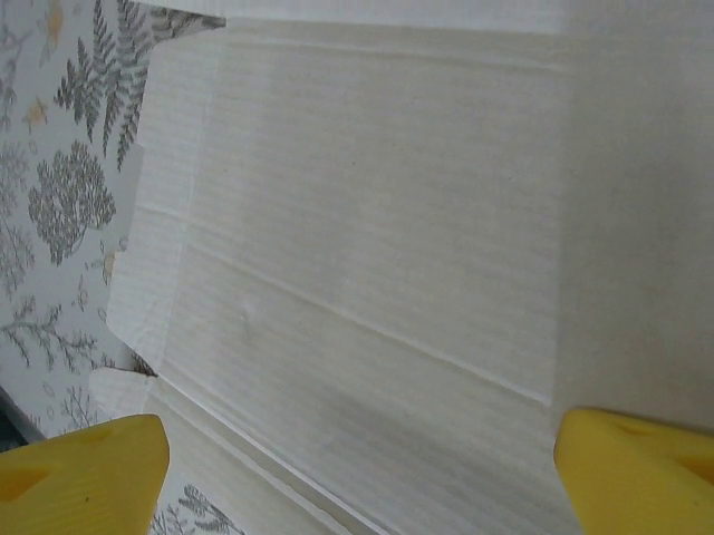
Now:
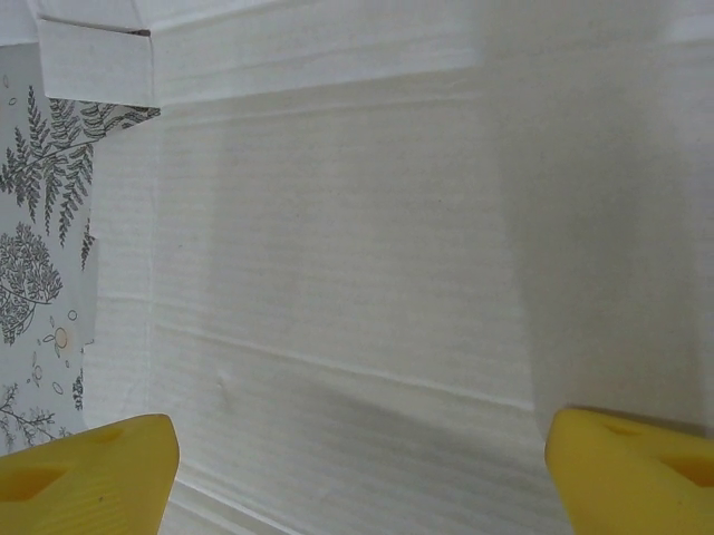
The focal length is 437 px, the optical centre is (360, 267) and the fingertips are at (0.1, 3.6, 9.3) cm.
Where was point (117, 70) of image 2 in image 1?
out of view
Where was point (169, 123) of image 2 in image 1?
[233, 37]
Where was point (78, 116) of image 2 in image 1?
[148, 31]
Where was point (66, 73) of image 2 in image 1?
out of view
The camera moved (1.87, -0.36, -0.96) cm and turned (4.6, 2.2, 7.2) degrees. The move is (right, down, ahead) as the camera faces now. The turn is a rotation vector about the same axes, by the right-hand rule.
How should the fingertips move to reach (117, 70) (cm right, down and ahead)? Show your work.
Match in image 1: out of view, so can't triangulate
Estimated depth ≈ 14.7 cm
Right of the camera = (x - centre x) * depth / focal length = (117 - 360) * 14.7 / 437 = -8.2 cm
Down from the camera = (y - centre y) * depth / focal length = (70 - 267) * 14.7 / 437 = -6.6 cm
From the fingertips = (right, down, depth) - fingertips = (-8.2, -6.6, 14.7) - (0.1, 3.6, 9.3) = (-8.3, -10.2, 5.4) cm
If I closed now, would that point be between the fingertips? no
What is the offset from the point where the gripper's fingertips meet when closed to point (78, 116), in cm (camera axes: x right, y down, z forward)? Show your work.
Match in image 1: (148, 31)
Lens distortion: small
With the camera's turn undone = (148, 31) rotated by (-4.6, -2.2, -7.2) degrees = (110, 99)
Parallax in x = 110 - 78 = 32 px
Pixels from centre = 110 - 360 = -250 px
Depth = (focal length * move right - pixels from centre * move ahead) / parallax = (437 * 1.87 - (-250) * (-0.96)) / 32 = (817.19 - 240) / 32 = 577.19 / 32 = 18.0 cm
Right of the camera ≈ -11.8 cm
Down from the camera ≈ -6.3 cm
From the fingertips = (right, down, depth) - fingertips = (-11.8, -6.3, 18.0) - (0.1, 3.6, 9.3) = (-11.9, -9.9, 8.7) cm
If I closed now, would that point be between the fingertips? no
